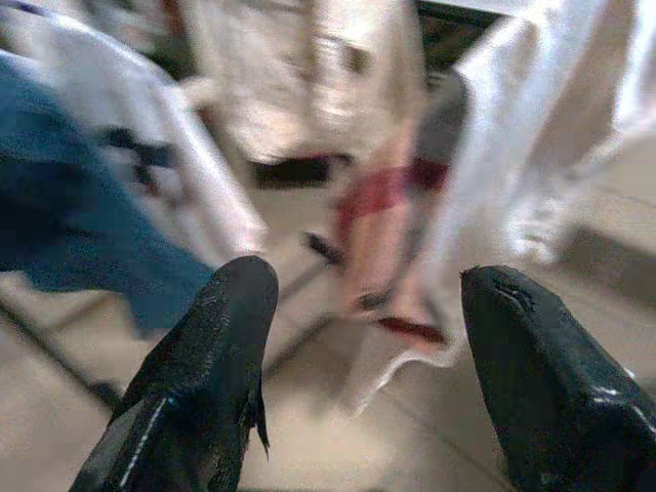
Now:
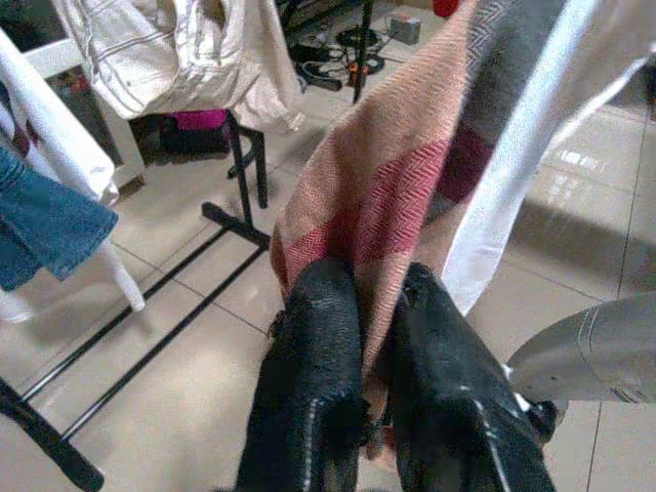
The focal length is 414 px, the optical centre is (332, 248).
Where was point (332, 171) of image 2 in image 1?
moved
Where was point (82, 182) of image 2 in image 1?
[233, 231]
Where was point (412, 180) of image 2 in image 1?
moved
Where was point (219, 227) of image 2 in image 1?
[322, 258]
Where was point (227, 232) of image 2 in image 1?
[329, 264]
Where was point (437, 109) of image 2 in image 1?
moved
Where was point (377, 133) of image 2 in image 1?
moved
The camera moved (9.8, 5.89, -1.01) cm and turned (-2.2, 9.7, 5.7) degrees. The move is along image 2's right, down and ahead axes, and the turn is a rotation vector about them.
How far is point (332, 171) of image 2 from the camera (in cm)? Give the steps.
Same point in image 1: it moved, so can't triangulate
Depth by eye ≈ 8.7 cm
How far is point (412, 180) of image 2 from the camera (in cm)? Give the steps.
Same point in image 1: it moved, so can't triangulate
Depth by eye ≈ 6.9 cm
